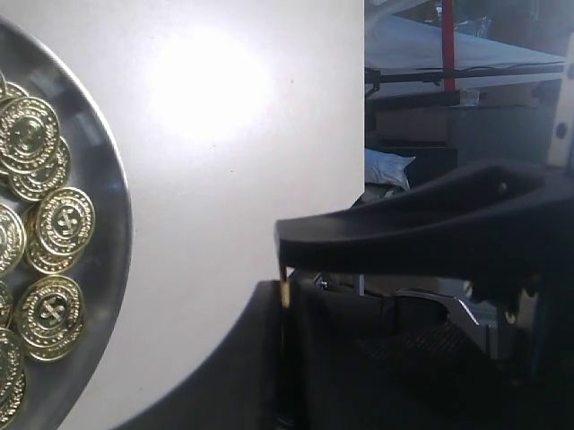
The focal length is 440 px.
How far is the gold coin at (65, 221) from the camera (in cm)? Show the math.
Real size ≈ 3.4 cm
Edge pixels: (65, 187), (65, 255)
Size in pixels = 255 - 187 = 68 px
Depth = focal length * real size / size in pixels = 440 * 3.4 / 68 = 22.0 cm
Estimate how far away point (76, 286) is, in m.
0.226
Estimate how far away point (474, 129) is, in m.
2.147
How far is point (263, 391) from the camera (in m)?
0.068
